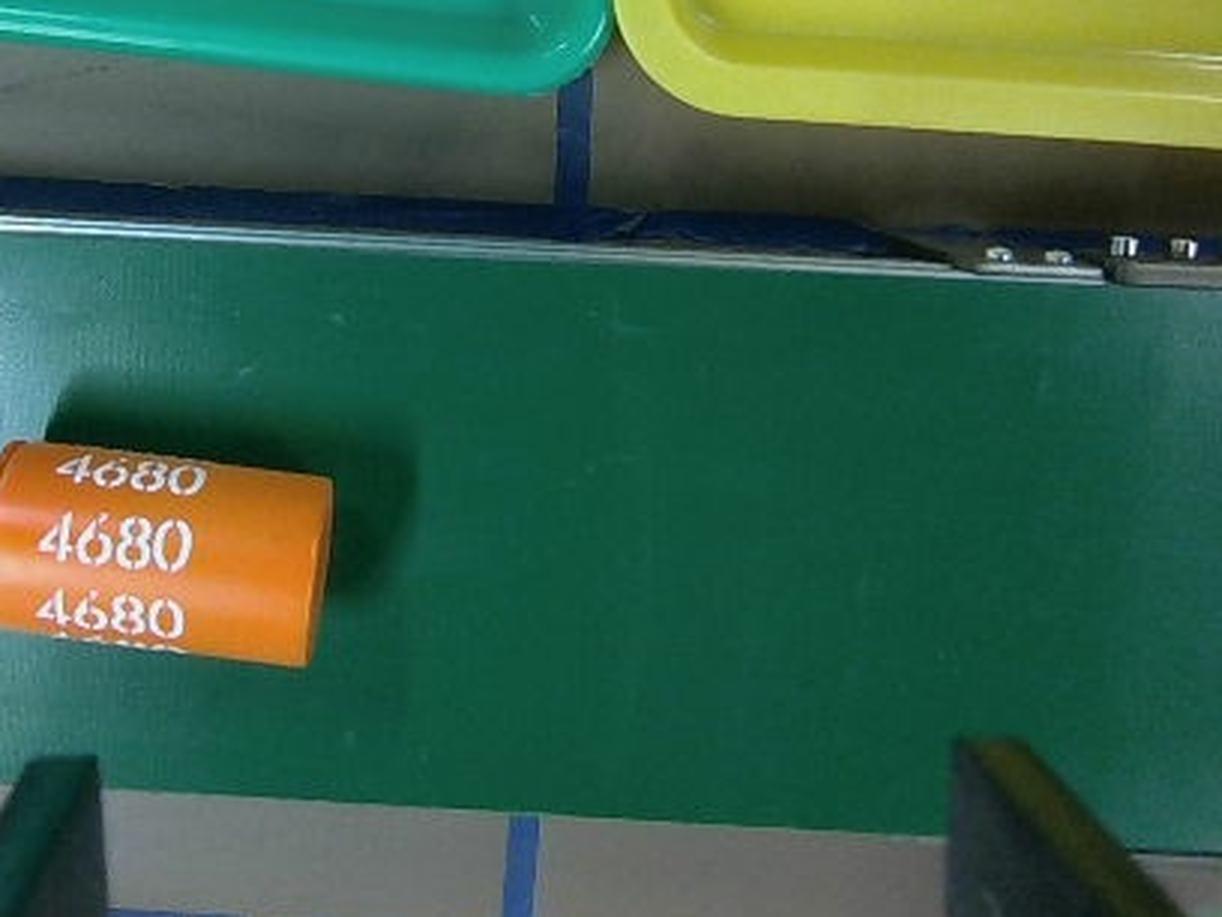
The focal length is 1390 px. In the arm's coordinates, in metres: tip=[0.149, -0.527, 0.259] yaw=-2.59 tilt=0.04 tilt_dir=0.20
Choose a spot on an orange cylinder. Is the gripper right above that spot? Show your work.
Orange cylinder: pixel (112, 546)
Spot straight below the gripper: (490, 434)
Error right in the image ≈ -0.088 m
Error up in the image ≈ -0.020 m
Image right, in the arm's axes = (cos(yaw), sin(yaw)) = (cos(-2.59), sin(-2.59)) = (-0.852, -0.524)
Image up, in the arm's axes = (-sin(yaw), cos(yaw)) = (0.524, -0.852)
Move = error right × image right + error up × image up = -0.088 × (-0.852, -0.524) + (-0.020) × (0.524, -0.852) = (0.064, 0.063) m
New position = tip + move = (0.149, -0.527) + (0.064, 0.063) = (0.213, -0.464) m
Length of the move = √(0.064² + 0.063²) = 0.090 m
Lined up (within 0.02 m)? 0.090 ≥ 0.02, so no
